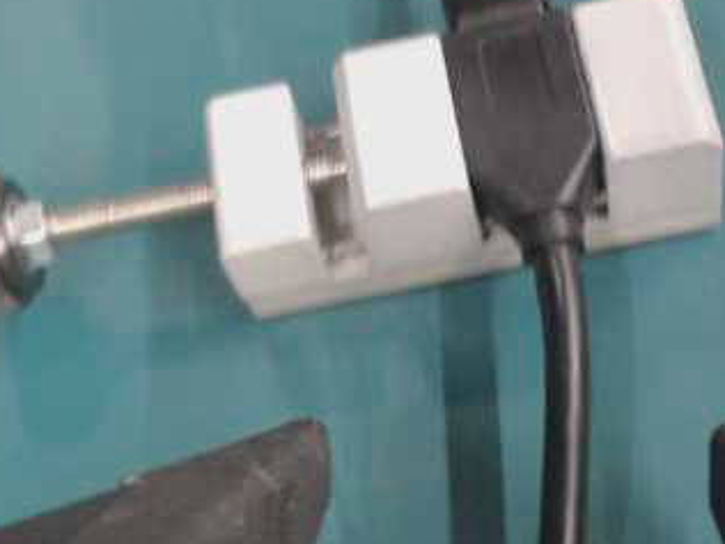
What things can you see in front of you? White clamp, threaded rod, black plug and cable, dark gripper fingers
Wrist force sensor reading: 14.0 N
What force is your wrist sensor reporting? My wrist sensor is reporting a force of 14.0 N.
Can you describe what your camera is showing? A black cable's plug sits between the jaws of a white clamp with a threaded screw, on a teal surface, with dark gripper fingertips at the edges of the view.
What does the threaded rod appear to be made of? Metal
How far away does the point near (x=528, y=106) sit from the point where this was shot? Answer in a sentence. Along the camera's viewing axis, the point near (x=528, y=106) is 16.7 centimeters out.
